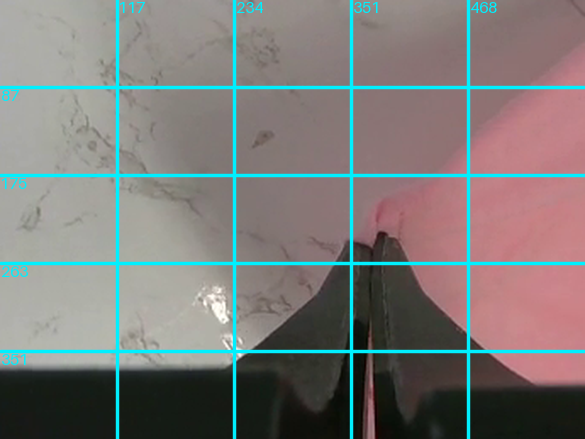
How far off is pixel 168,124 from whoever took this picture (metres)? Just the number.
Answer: 0.320
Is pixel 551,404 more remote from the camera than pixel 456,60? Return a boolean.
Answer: false
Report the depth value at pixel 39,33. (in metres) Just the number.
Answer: 0.314
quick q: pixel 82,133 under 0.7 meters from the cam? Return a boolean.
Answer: true
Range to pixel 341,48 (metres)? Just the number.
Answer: 0.321
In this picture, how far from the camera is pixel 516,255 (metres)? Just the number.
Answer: 0.323
